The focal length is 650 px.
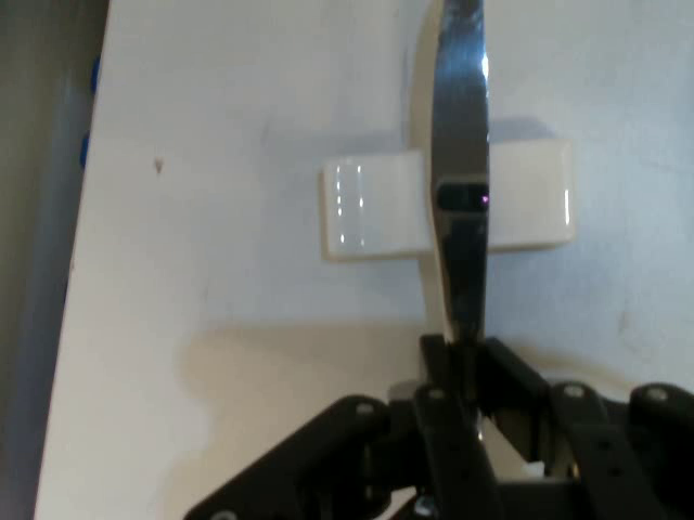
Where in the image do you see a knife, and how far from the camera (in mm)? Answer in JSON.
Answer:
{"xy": [459, 161], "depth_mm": 167}

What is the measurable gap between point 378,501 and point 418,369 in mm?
80

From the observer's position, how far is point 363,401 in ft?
0.453

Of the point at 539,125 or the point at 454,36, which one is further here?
the point at 539,125

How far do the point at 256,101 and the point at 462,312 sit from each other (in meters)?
0.104

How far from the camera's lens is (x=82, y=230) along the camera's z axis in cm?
23.1

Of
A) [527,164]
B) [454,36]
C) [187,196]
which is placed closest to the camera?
[454,36]

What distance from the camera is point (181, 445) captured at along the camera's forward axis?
8.76 inches

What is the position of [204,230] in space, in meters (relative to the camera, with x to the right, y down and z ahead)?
(-0.049, -0.010, 0.224)

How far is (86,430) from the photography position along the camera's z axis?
0.227 meters

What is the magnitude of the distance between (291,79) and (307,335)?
0.086 meters

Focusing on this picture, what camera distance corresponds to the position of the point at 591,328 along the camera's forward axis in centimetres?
20.4

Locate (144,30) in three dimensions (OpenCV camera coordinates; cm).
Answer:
(-7.0, -7.9, 22.9)

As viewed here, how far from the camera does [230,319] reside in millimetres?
221

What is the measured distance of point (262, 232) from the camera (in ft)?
0.723

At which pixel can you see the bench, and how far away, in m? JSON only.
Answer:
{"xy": [217, 379], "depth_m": 0.221}

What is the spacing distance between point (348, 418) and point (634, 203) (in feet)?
0.407

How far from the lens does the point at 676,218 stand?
20.1 centimetres

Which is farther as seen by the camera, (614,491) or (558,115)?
(558,115)
